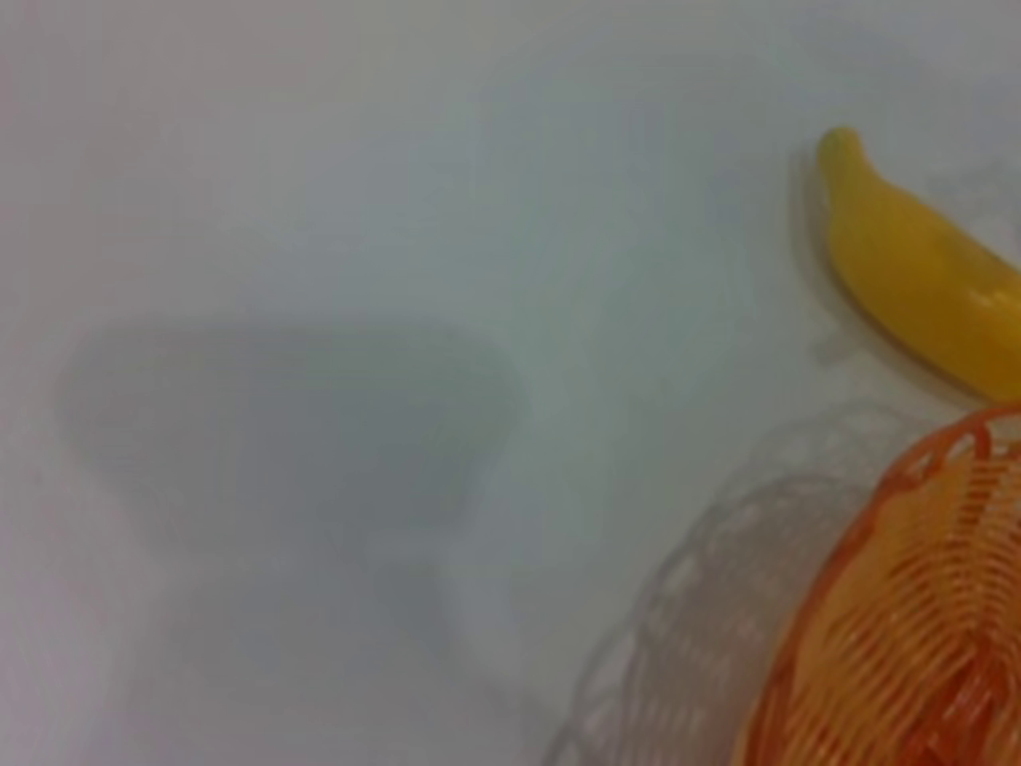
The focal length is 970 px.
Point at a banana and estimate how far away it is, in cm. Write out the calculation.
Position in the image: (916, 272)
Endpoints: (876, 321), (956, 226)
Size in the image = √((956 − 876)² + (321 − 226)²) = 124 px
Physical size ≈ 3.9 cm
Distance from the camera = focal length × physical size ÷ size in the image = 970 × 3.9 ÷ 124 = 30.5 cm
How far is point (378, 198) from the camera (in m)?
0.283
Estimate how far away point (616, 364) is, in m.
0.283
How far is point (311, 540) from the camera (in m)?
0.227
